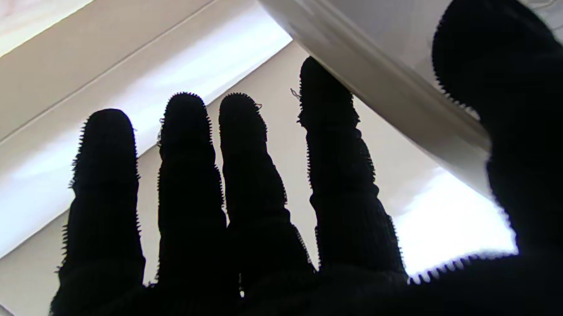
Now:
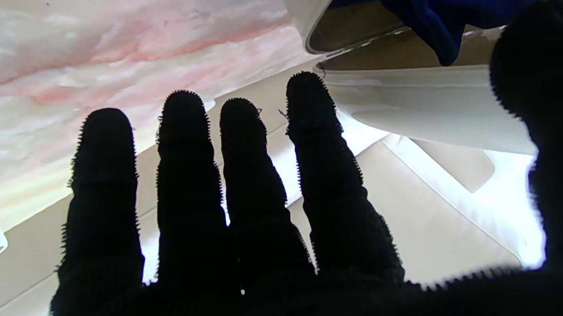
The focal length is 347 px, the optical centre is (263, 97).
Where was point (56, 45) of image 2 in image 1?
out of view
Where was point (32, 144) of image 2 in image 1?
out of view
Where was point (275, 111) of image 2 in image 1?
out of view
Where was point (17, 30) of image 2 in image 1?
out of view
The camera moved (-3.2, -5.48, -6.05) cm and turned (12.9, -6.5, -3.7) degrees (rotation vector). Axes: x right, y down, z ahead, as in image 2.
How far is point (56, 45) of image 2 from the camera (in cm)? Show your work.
Same point in image 1: out of view, so can't triangulate
Estimated depth ≈ 19.9 cm
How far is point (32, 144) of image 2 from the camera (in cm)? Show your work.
Same point in image 1: out of view, so can't triangulate
Estimated depth ≈ 30.3 cm
